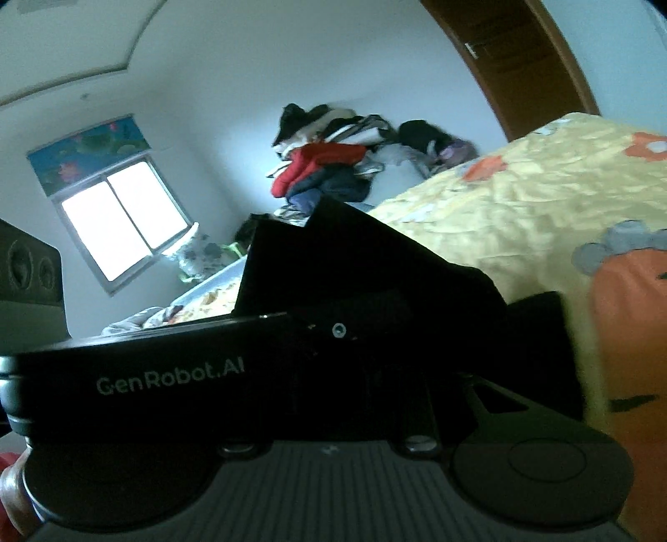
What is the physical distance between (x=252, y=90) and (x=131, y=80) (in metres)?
1.411

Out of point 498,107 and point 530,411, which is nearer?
point 530,411

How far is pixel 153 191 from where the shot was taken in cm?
257.0

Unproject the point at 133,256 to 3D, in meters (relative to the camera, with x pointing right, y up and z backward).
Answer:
(-1.693, 0.206, -2.239)

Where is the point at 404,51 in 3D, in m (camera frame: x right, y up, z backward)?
(0.543, 1.747, -1.853)

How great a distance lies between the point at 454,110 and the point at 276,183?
4.826 feet

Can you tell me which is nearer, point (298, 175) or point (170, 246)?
point (298, 175)

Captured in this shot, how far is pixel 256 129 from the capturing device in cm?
259.2

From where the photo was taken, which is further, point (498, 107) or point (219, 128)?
point (219, 128)

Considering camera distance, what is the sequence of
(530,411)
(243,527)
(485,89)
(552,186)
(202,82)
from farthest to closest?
1. (202,82)
2. (485,89)
3. (552,186)
4. (530,411)
5. (243,527)

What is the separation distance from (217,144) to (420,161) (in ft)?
6.737

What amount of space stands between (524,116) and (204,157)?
3.035 meters

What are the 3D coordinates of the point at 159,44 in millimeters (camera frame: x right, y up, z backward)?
(-1694, 2298, -2014)

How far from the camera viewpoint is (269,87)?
7.662 ft

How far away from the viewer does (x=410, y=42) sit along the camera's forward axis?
5.887 ft

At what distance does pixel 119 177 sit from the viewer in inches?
91.43

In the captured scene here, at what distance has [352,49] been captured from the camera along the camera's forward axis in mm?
1966

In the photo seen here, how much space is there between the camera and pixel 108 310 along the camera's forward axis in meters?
1.927

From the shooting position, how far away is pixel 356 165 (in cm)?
200.6

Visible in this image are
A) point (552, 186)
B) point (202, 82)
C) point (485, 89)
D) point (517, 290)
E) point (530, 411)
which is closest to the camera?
point (530, 411)

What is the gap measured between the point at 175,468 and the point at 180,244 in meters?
2.681

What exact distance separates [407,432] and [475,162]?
63.0cm

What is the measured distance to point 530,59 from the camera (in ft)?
4.902
